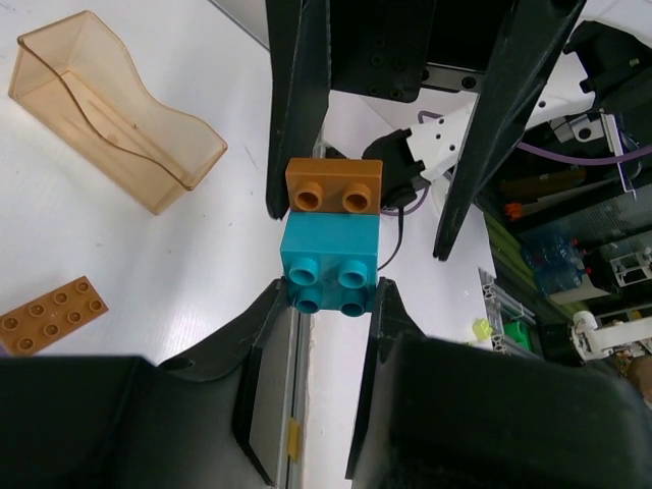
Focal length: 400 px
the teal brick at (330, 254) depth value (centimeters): 13
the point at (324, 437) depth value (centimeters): 43
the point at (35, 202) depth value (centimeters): 31
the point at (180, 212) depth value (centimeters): 41
